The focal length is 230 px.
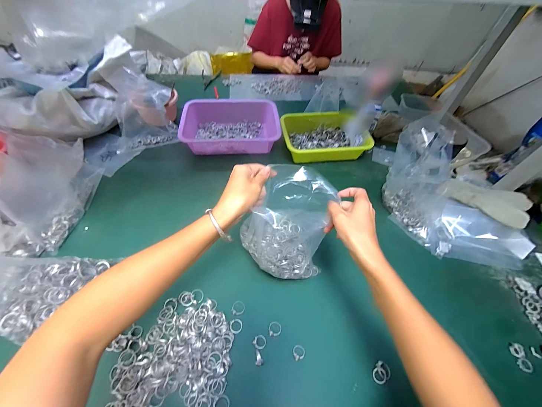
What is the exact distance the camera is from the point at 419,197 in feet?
2.014

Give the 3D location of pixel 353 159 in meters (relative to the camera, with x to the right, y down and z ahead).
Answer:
(0.267, -0.144, 0.739)

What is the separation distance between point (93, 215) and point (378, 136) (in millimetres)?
925

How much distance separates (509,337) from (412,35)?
89.12 inches

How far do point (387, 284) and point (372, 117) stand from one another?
62.7 centimetres

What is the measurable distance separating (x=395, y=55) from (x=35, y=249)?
2.581 m

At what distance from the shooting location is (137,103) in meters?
0.734

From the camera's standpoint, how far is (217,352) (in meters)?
0.399

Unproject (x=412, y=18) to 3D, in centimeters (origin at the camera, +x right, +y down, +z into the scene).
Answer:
(108.4, -141.7, 174.0)

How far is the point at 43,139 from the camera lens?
634 mm

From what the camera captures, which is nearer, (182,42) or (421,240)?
(421,240)

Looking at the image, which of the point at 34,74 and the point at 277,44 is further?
the point at 277,44

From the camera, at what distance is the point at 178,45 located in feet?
5.291

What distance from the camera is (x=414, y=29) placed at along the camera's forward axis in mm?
1802

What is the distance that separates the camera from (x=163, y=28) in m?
1.491

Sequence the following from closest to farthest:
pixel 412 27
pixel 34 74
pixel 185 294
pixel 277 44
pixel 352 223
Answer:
pixel 352 223, pixel 185 294, pixel 34 74, pixel 277 44, pixel 412 27

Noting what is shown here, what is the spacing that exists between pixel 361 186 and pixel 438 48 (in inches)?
80.47

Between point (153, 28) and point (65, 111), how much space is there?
1.172 m

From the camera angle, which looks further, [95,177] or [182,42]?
[182,42]

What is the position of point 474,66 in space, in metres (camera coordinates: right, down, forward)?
(0.621, -0.418, 0.692)

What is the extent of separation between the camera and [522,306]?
1.577 ft

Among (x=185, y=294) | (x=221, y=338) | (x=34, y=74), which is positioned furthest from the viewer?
(x=34, y=74)

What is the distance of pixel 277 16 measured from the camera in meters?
1.040
